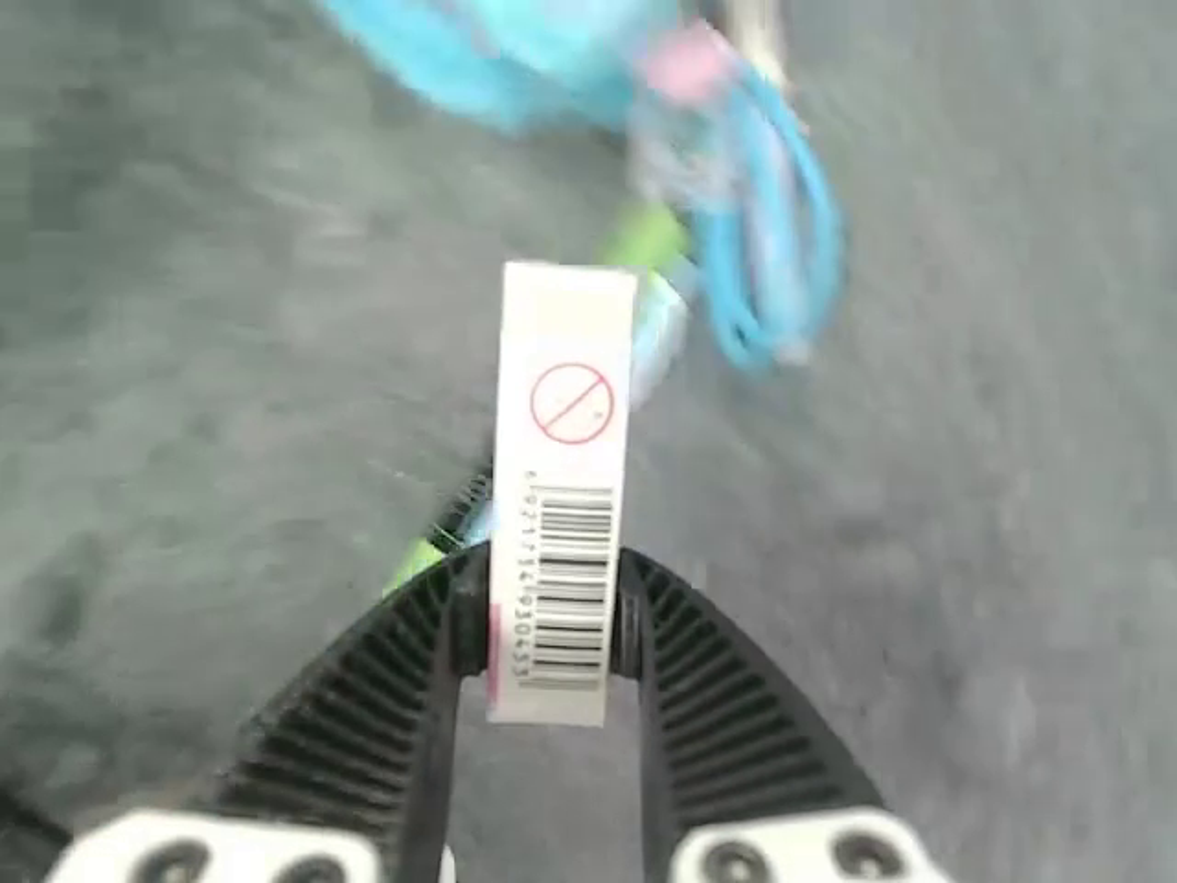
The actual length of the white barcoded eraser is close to 6.6 centimetres.
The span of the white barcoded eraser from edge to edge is 1.8 centimetres.
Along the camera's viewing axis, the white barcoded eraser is 11.6 centimetres out.
